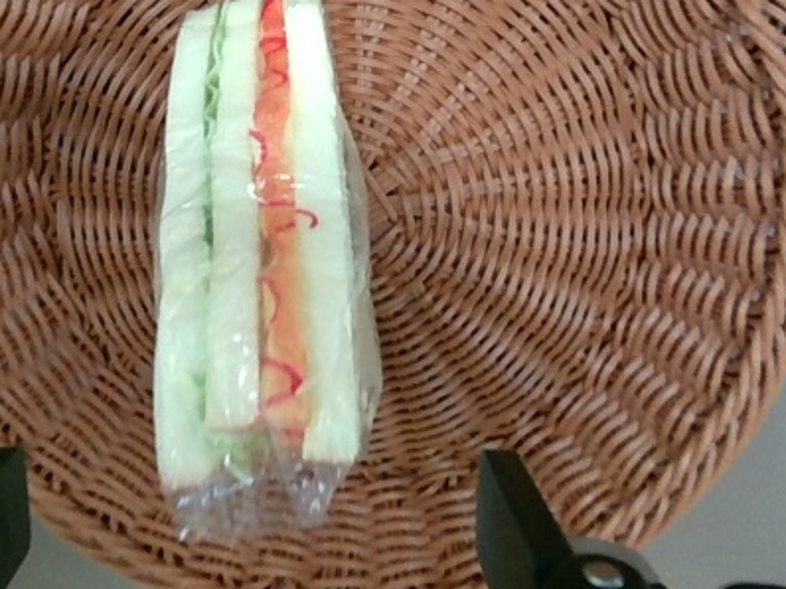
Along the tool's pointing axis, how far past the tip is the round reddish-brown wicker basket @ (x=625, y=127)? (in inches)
roughly 4.4 inches

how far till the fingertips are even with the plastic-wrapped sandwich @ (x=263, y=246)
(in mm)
roughly 37 millimetres

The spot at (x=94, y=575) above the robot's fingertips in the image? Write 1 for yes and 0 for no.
0

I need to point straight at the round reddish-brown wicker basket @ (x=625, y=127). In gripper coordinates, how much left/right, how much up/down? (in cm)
right 12.0 centimetres, up 6.5 centimetres

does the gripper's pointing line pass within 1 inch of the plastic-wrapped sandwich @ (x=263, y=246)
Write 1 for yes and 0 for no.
0

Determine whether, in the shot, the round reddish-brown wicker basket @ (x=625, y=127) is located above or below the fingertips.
above

